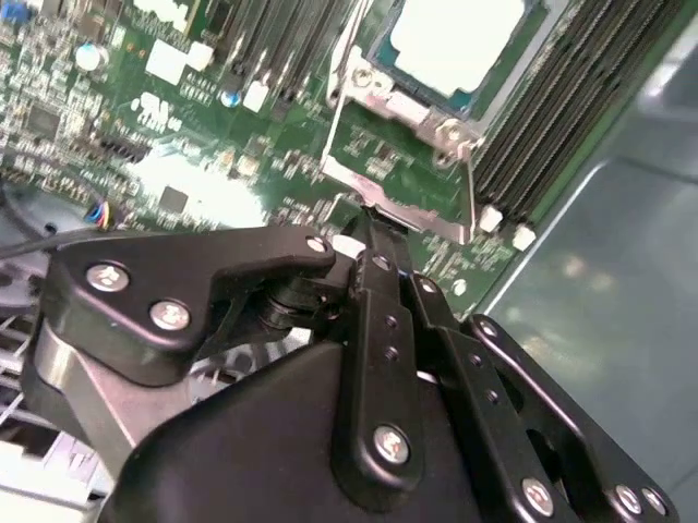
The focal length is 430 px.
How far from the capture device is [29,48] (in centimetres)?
16.6

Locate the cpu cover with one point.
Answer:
[398, 210]

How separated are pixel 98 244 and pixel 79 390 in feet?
0.079

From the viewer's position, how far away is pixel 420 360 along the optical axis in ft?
0.347

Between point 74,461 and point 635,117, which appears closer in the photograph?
point 74,461

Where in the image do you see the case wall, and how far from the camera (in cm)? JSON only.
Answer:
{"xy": [611, 283], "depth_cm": 16.9}

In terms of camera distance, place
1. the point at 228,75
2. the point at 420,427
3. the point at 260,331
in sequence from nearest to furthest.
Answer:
the point at 420,427 → the point at 260,331 → the point at 228,75

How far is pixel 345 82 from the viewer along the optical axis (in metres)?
0.178

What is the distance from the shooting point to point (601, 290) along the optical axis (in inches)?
6.77

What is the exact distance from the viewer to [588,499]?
0.268ft

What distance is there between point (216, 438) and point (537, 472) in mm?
52

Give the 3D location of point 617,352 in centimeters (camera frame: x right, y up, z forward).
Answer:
(9.8, -3.4, 15.5)

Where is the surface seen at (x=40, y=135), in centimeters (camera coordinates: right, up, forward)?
(-12.8, 5.2, 17.9)

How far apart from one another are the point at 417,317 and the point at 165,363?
0.222 feet

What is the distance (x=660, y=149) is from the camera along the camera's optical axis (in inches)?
6.83

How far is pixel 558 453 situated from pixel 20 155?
0.223m

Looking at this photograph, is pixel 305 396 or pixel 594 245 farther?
pixel 594 245

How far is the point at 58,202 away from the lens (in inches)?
7.96

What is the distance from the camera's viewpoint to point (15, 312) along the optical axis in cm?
20.1
